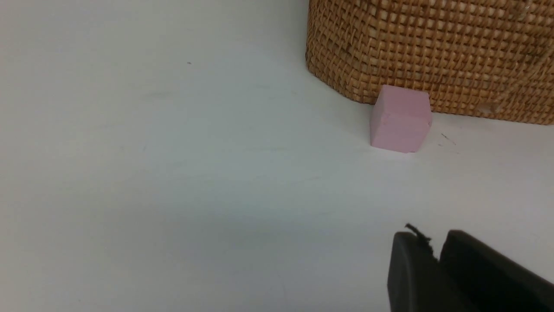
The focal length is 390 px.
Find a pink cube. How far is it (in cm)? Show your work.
Position in the image: (401, 113)
Endpoints: (395, 151), (407, 88)
Apparent span = sqrt((407 - 395)^2 + (151 - 88)^2) = 64 px
Physical span ≈ 4.8 cm
Depth = focal length * physical span / apparent span = 390 * 4.8 / 64 = 29.2 cm
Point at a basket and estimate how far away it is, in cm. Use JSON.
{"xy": [462, 50], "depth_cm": 29.3}
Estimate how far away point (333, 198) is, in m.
0.272
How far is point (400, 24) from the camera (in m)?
0.279
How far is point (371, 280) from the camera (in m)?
0.233
